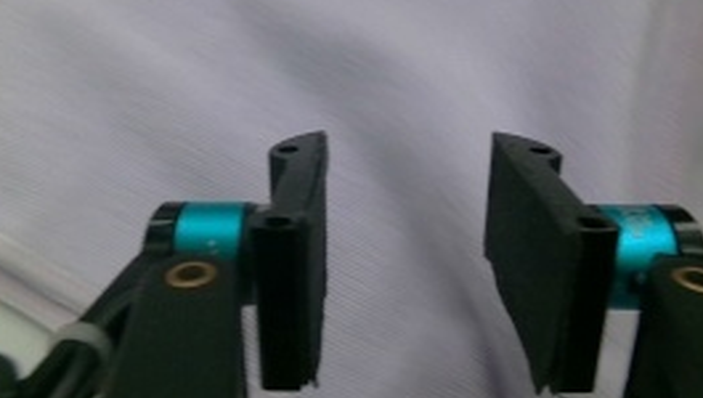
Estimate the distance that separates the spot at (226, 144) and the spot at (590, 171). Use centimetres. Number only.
10.7

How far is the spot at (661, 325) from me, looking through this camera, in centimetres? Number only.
6.8

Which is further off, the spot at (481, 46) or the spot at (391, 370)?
spot at (481, 46)

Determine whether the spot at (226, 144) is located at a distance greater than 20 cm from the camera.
no

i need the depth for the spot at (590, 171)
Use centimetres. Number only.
17.1

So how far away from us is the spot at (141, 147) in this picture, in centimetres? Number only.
16.5

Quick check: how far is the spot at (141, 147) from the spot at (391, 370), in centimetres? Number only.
9.3

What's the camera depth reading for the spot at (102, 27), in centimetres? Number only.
18.6

